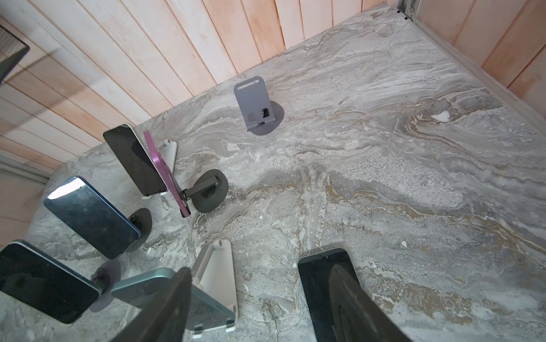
Where do I need to move, side to side and up and down, to be pointing at the flat phone seen at x=314, y=284 in centimetres? Roughly is fine. Format: JSON Use signs: + is left and up.
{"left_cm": -7, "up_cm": -15}

How much does the wrist need to advance for the fingertips to be even with the flat phone seen at x=314, y=284 in centimetres? Roughly is fine. Format: JSON
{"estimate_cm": 10}

Compute the up-down displacement of the empty grey phone stand seen at x=255, y=103 from the gripper's pointing axis in the end effector's frame. [centimetres] Roughly is fine. Format: JSON Use signs: + is up.
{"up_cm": 3}

How far should the end effector advance along its axis to be level with the empty grey phone stand seen at x=255, y=103 in centimetres? Roughly is fine. Format: JSON
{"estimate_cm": 30}

